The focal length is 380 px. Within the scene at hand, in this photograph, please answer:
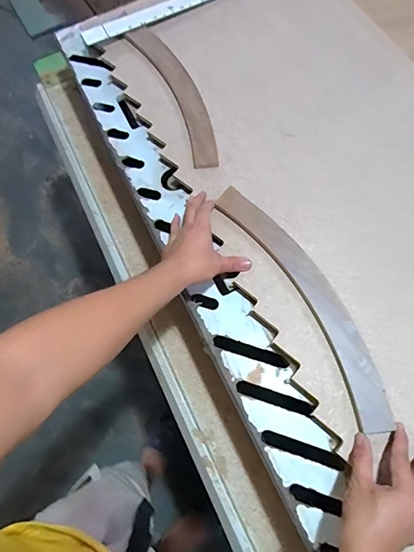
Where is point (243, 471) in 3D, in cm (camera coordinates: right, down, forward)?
(6.4, 34.7, 67.9)

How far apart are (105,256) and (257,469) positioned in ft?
1.712

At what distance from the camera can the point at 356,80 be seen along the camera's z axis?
0.738 meters

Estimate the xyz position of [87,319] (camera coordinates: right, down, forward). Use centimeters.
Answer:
(-13.0, 4.7, 41.4)

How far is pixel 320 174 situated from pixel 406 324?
0.964 feet

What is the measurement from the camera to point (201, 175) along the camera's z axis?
703mm

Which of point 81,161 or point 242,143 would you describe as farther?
point 81,161

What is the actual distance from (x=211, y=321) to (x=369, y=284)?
261 millimetres

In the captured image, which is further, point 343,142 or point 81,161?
point 81,161

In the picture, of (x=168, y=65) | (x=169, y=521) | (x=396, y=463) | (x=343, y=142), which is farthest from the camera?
(x=169, y=521)

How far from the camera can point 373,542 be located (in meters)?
0.429

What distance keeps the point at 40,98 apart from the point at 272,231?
0.800m

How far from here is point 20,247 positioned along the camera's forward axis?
1702mm

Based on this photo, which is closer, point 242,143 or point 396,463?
point 396,463

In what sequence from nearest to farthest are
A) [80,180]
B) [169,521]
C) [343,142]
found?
[343,142] < [80,180] < [169,521]

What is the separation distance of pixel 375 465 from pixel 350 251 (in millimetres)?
321

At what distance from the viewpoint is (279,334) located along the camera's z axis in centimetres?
59.0

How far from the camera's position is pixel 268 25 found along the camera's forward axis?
802mm

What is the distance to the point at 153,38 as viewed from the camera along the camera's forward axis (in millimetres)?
816

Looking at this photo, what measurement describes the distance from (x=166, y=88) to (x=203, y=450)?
693 mm

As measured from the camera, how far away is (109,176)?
0.914 metres

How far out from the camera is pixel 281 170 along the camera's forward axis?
69.2cm

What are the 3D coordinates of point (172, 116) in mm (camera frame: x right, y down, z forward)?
(-66, -309, 739)
